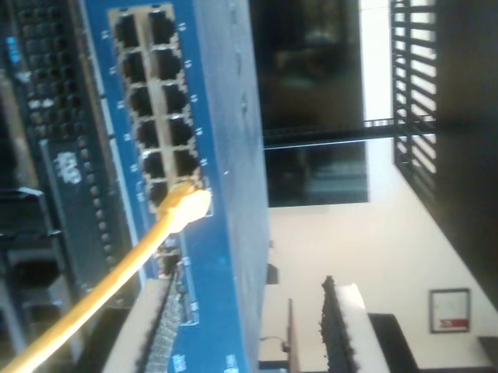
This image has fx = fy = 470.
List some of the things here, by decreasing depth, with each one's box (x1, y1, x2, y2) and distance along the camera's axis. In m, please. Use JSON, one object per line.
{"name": "framed picture", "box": [430, 288, 471, 333], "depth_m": 4.562}
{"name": "blue network switch", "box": [82, 0, 269, 373], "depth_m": 0.194}

